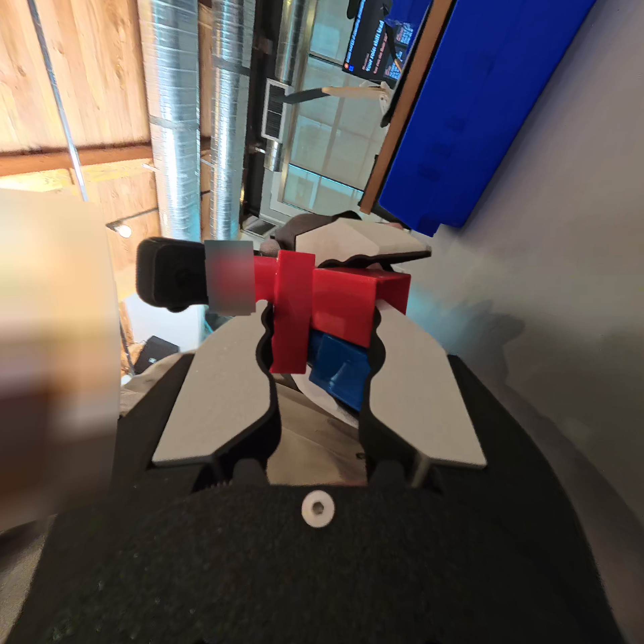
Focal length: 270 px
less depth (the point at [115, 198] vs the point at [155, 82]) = the point at [155, 82]
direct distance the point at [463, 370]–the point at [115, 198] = 376.4 cm
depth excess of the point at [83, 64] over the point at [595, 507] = 202.6 cm
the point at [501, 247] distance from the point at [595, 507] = 17.2 cm
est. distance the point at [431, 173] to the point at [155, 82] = 301.0 cm
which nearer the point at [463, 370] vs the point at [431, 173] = the point at [463, 370]
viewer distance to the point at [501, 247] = 20.2 cm
